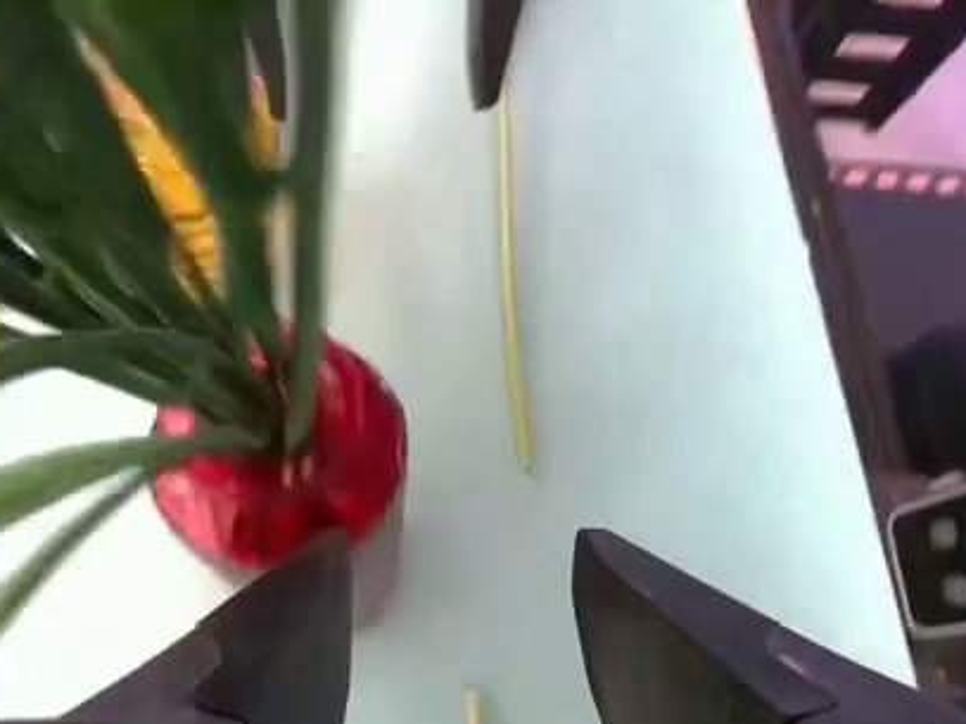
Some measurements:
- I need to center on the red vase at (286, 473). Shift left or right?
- left
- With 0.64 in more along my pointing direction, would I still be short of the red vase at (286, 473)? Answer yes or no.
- yes
